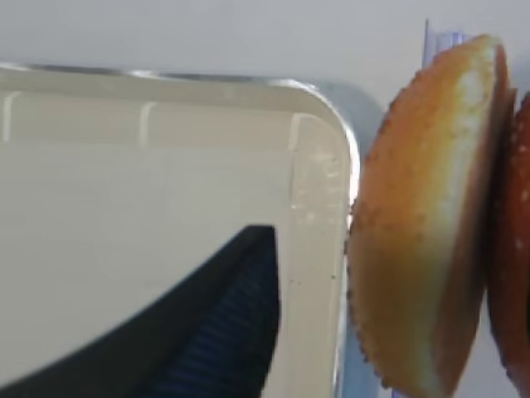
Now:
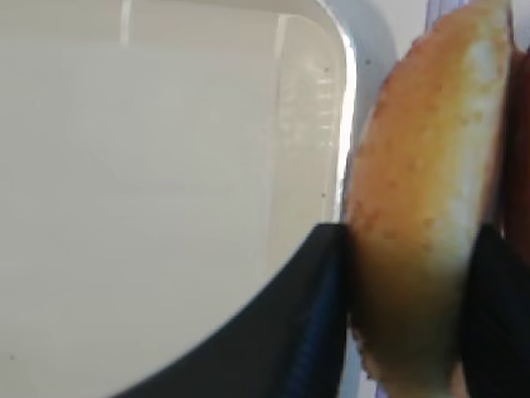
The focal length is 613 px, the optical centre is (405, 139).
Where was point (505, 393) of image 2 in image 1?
on the gripper
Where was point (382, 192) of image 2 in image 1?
moved
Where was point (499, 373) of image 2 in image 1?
on the gripper
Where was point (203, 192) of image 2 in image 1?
hidden
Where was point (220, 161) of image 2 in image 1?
hidden
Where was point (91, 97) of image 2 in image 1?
[123, 195]
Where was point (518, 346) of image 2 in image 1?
on the gripper
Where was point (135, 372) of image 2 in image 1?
out of view
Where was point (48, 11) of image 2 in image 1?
[87, 121]
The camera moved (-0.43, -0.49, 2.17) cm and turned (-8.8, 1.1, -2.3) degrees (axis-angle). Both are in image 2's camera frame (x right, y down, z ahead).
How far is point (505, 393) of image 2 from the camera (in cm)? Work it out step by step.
Match in image 1: it moves with the camera, so can't triangulate
Depth by eye ≈ 8.1 cm
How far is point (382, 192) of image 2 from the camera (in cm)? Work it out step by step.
Match in image 1: it moved, so can't triangulate
Depth by eye ≈ 10.2 cm
